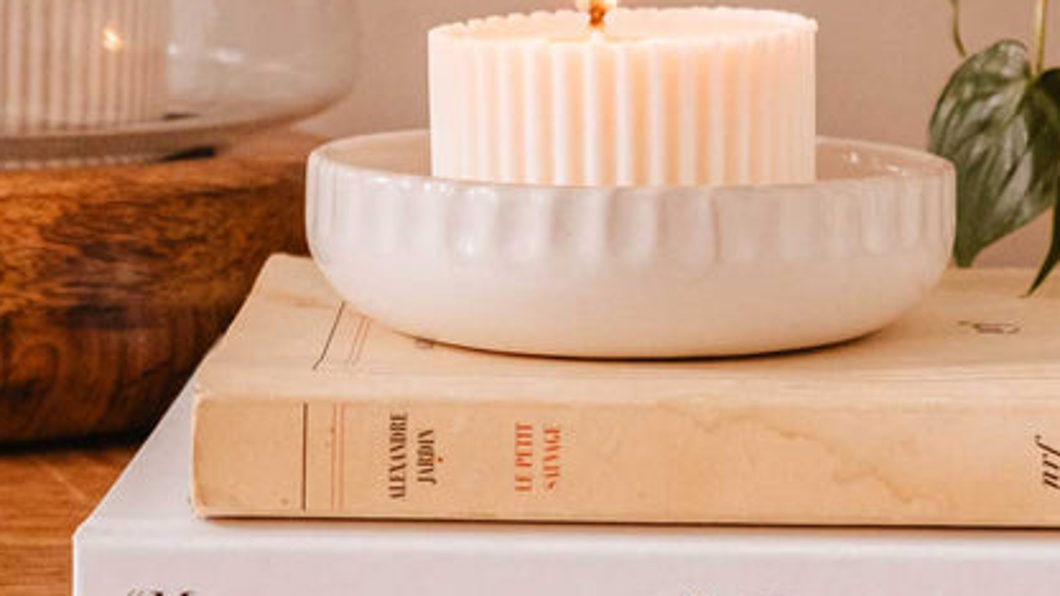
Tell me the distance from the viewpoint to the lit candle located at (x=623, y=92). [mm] About 500 millimetres
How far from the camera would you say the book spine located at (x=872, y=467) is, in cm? About 46.6 centimetres
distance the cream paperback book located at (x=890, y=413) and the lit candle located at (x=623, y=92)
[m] About 0.071 metres
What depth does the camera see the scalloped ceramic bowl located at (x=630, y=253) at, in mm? About 482 millimetres
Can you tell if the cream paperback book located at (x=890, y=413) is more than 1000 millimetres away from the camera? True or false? False
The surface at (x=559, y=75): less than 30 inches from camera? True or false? True
